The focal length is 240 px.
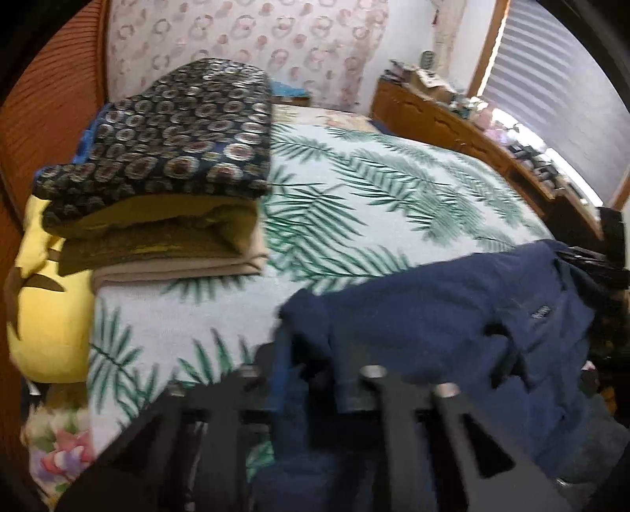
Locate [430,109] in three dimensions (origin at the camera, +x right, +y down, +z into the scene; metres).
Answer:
(0.862, -1.113, 1.365)

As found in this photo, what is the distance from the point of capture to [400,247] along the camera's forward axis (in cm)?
19.4

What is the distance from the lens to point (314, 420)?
92mm

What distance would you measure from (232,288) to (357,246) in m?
0.098

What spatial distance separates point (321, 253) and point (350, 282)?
30 mm

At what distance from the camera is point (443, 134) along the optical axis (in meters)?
1.328

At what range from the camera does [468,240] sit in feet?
0.740

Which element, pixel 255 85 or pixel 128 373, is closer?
pixel 128 373

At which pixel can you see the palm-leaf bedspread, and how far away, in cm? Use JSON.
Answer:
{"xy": [374, 205], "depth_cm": 22.4}

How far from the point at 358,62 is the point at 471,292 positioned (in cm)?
225.0

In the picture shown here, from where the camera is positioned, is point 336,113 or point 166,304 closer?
point 166,304

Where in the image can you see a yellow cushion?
(43, 299)

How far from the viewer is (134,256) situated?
0.386ft

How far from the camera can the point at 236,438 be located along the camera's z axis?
0.048m

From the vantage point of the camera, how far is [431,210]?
24.3 centimetres

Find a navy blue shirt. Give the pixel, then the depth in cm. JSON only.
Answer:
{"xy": [453, 315], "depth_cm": 13.4}

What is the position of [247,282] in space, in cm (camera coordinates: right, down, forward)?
(-4.0, 1.3, 14.6)

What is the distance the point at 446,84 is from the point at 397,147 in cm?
180.4

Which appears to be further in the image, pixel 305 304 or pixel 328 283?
pixel 328 283

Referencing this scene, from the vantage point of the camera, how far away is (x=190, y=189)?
0.110 m
